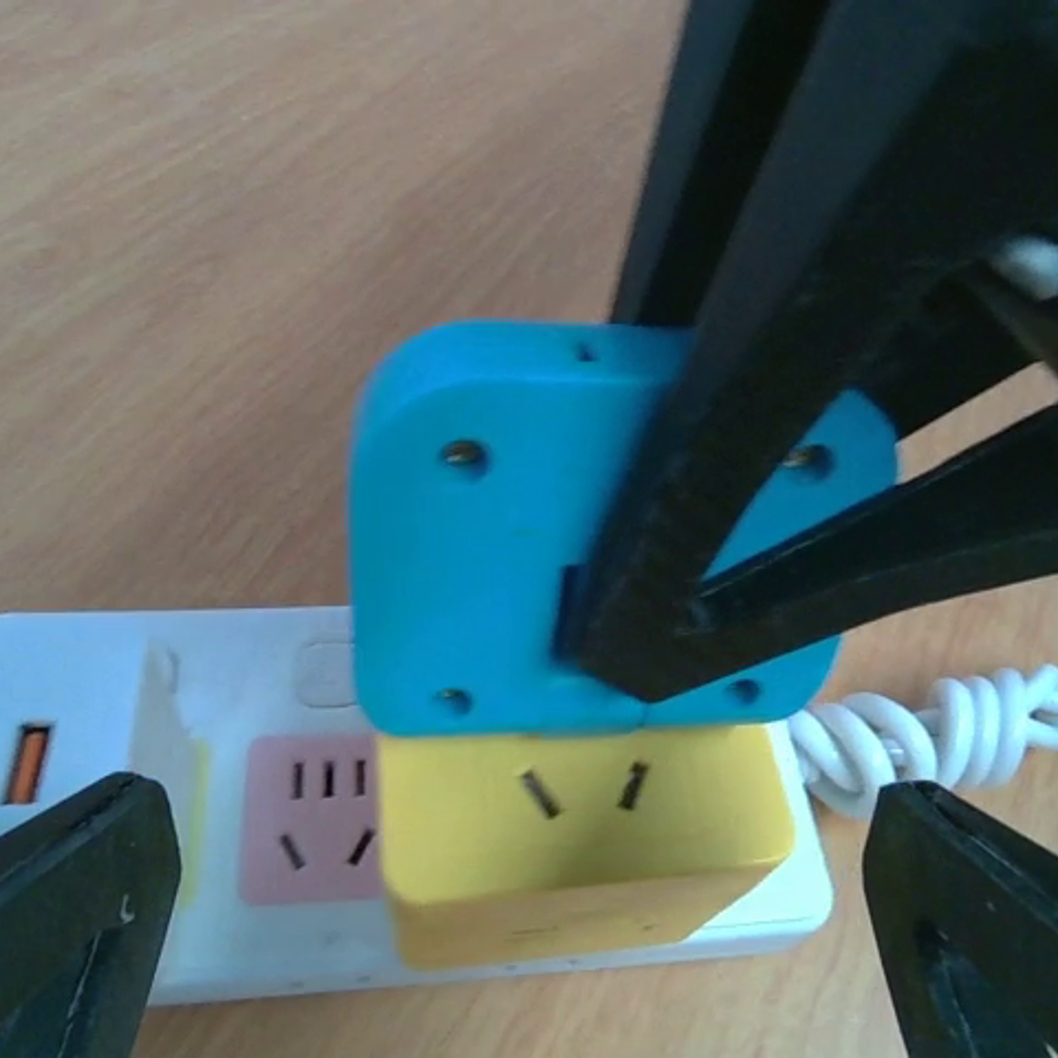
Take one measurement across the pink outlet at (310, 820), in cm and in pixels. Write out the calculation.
Physical size: about 3.2 cm
Opposite edges: (310, 739), (310, 900)
Size in the image = 900 - 739 = 161 px
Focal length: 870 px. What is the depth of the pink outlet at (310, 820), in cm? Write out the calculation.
Distance = focal length * physical size / size in the image = 870 * 3.2 / 161 = 17.3 cm
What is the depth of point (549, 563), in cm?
9.9
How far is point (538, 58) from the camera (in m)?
0.411
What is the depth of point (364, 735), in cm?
18.4
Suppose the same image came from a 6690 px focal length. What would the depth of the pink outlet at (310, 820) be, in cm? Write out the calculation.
Distance = focal length * physical size / size in the image = 6690 * 3.2 / 161 = 133.0 cm
